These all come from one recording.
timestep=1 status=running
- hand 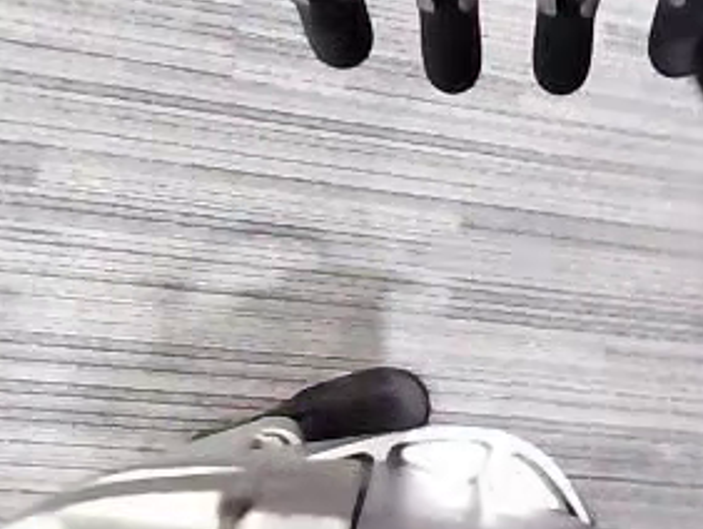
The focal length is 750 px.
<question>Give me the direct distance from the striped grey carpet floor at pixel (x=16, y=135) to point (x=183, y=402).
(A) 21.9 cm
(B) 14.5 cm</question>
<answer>(A)</answer>
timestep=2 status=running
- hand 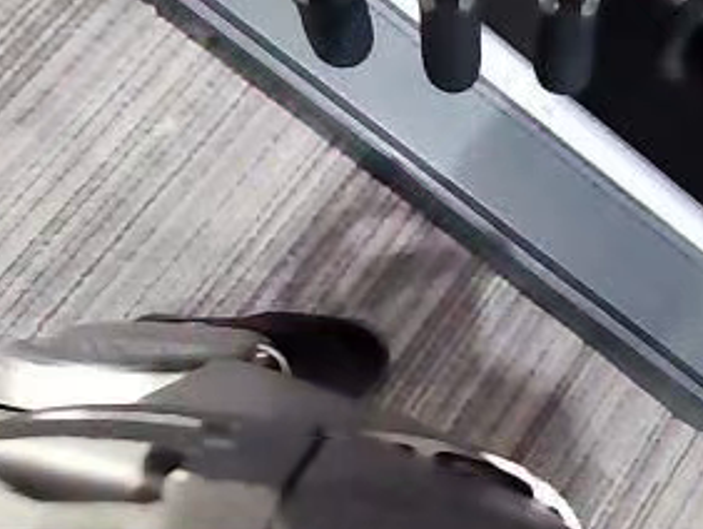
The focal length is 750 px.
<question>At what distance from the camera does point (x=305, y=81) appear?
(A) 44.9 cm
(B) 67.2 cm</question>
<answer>(A)</answer>
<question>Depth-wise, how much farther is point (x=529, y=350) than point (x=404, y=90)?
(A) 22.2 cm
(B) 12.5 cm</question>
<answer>(B)</answer>
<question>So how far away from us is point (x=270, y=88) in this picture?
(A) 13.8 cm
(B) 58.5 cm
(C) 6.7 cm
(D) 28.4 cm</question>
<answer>(B)</answer>
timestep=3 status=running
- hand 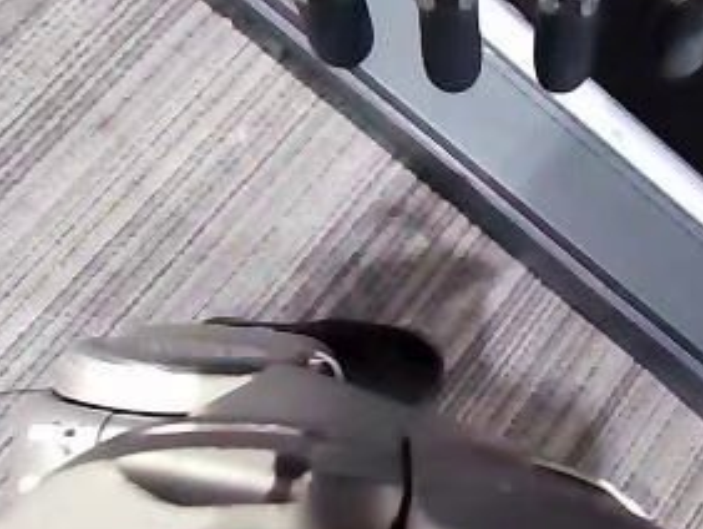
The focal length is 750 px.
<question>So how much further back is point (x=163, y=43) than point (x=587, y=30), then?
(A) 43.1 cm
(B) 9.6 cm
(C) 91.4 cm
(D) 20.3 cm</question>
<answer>(A)</answer>
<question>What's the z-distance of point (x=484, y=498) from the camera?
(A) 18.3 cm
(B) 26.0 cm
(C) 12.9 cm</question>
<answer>(C)</answer>
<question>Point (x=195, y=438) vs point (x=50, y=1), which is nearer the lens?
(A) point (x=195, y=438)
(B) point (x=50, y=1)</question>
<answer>(A)</answer>
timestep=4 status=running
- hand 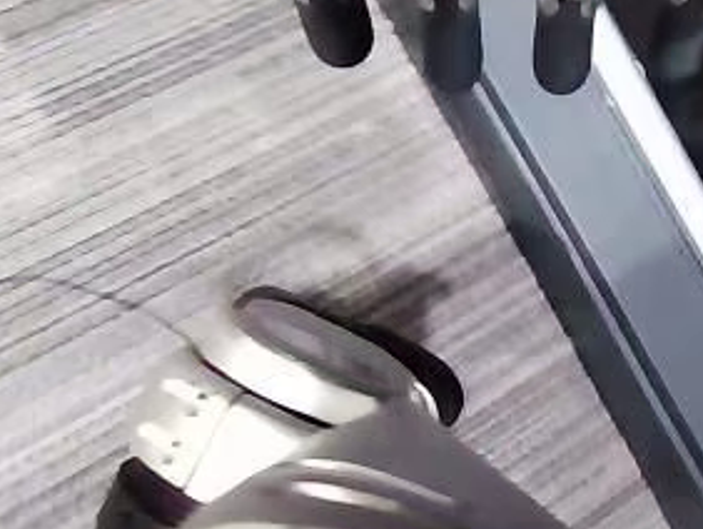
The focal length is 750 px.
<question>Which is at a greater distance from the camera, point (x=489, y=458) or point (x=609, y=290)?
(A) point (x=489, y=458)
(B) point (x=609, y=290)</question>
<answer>(A)</answer>
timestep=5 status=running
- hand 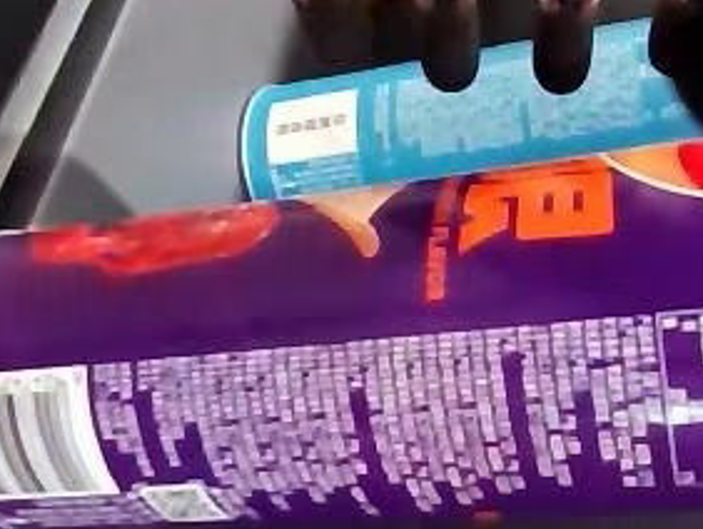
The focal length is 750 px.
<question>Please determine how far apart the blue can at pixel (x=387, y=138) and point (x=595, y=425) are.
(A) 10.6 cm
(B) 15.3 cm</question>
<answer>(B)</answer>
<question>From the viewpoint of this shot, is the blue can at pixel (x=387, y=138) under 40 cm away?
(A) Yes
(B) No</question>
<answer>(A)</answer>
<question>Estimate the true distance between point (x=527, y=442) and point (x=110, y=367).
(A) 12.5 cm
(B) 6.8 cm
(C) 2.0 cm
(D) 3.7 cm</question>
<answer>(B)</answer>
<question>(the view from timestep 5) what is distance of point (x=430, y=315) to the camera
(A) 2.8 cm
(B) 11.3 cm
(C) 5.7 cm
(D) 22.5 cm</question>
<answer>(B)</answer>
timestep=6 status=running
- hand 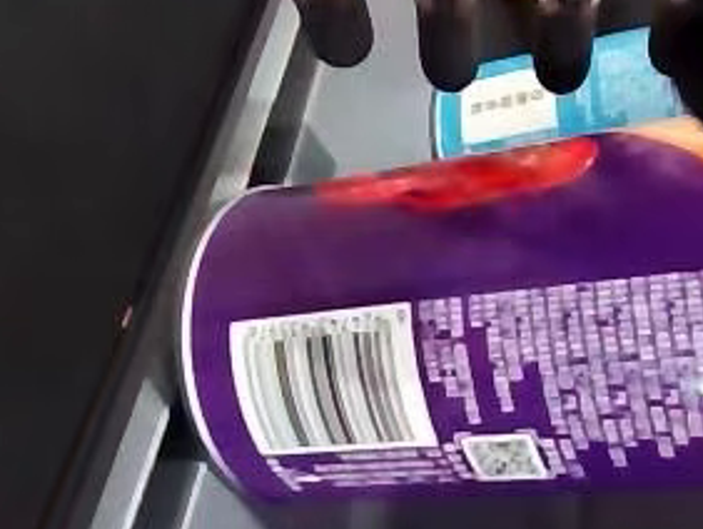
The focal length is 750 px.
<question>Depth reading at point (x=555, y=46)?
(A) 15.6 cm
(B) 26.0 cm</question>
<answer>(A)</answer>
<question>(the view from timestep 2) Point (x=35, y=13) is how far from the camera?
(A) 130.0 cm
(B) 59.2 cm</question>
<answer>(B)</answer>
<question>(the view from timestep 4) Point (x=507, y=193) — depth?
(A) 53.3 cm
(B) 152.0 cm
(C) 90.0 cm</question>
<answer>(A)</answer>
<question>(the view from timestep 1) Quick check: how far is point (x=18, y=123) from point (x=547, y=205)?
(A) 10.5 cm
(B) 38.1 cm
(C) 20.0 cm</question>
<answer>(B)</answer>
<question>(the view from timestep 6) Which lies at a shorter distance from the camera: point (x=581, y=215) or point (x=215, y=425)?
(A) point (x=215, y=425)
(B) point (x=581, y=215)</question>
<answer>(B)</answer>
